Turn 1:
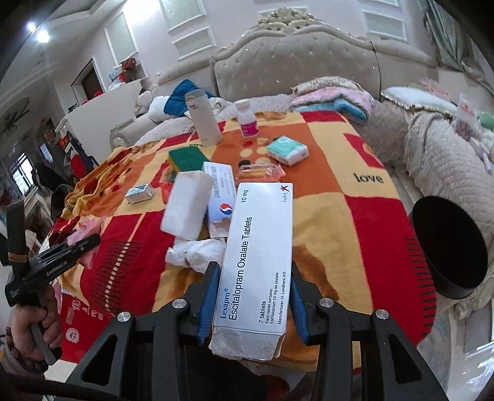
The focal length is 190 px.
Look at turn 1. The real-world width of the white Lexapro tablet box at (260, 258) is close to 1.6 inches.
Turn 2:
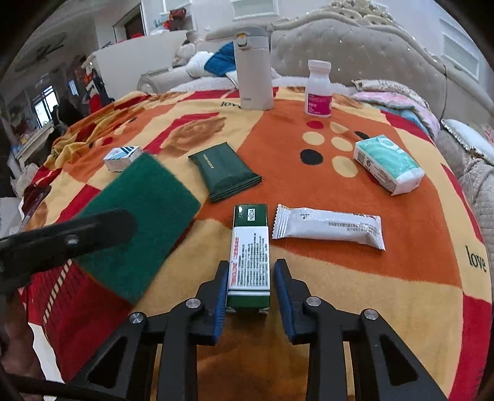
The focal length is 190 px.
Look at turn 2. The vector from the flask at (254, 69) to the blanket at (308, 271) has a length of 12.8 inches.
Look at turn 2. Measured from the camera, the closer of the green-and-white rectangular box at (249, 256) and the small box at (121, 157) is the green-and-white rectangular box.
